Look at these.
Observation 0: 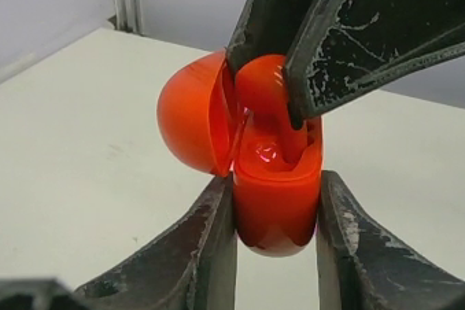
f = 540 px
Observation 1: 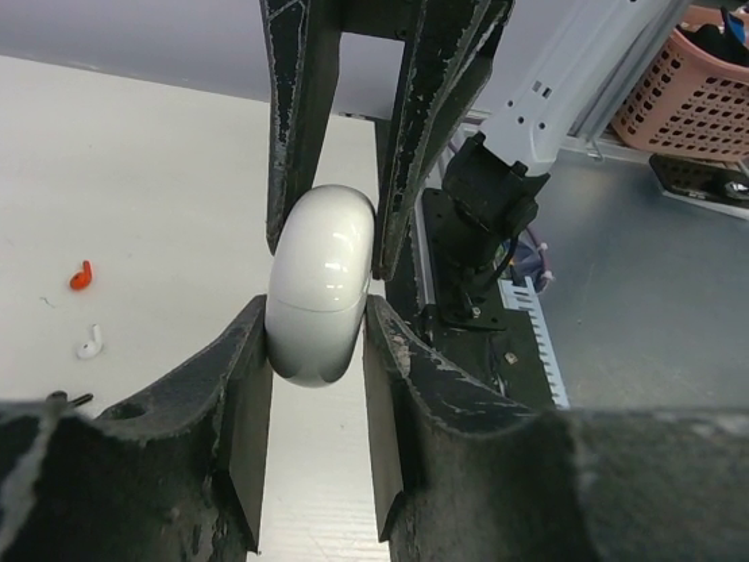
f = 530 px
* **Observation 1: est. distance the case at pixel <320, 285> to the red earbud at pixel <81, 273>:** 42.3 cm
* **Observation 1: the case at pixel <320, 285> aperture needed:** 2.1 cm
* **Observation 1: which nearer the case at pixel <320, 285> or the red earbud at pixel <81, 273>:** the case
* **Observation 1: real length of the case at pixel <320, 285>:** 4.6 cm
